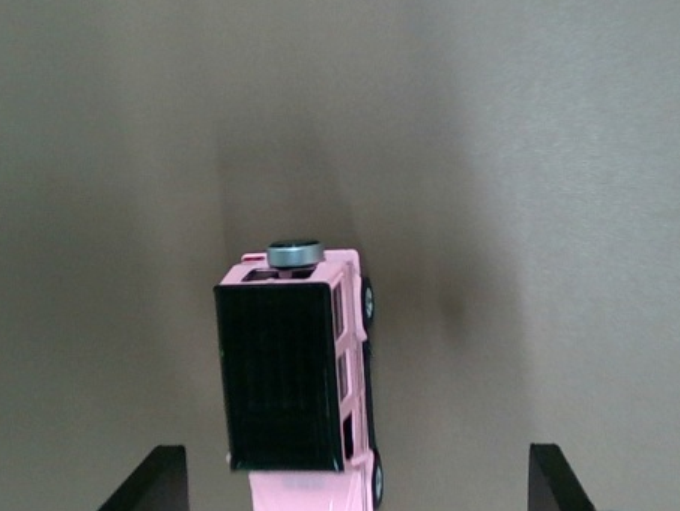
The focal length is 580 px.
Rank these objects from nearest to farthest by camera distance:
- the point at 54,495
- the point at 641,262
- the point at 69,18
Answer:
the point at 641,262 < the point at 69,18 < the point at 54,495

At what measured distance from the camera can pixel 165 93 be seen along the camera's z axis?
0.855 ft

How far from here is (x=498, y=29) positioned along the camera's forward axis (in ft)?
0.742

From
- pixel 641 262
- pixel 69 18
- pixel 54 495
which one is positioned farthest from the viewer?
pixel 54 495

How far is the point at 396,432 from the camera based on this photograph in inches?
10.28

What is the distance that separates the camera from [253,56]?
250 millimetres

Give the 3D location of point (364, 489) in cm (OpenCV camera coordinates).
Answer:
(1.0, 9.1, 23.0)

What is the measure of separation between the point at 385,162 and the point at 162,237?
0.108m

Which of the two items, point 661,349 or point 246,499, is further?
point 246,499

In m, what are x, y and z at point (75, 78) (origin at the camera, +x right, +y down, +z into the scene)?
(-0.118, -0.080, 0.269)

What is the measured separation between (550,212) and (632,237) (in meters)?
0.035

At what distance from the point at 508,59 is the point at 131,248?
18.6 cm

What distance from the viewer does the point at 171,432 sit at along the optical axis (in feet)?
0.936

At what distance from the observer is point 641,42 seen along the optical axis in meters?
0.215

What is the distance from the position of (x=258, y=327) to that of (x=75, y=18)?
169mm

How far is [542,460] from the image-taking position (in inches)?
5.33

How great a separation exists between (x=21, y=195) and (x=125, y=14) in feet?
0.320

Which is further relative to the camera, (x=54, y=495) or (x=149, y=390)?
(x=54, y=495)

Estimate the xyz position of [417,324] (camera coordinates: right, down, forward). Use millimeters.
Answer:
(34, 30, 252)

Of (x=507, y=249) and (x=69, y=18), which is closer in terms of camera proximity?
(x=507, y=249)

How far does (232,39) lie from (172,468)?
0.582 ft

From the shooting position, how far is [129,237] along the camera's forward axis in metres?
0.275

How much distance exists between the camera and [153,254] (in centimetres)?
27.4
